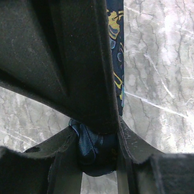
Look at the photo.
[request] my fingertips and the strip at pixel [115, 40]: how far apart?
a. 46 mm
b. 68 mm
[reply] b. 68 mm
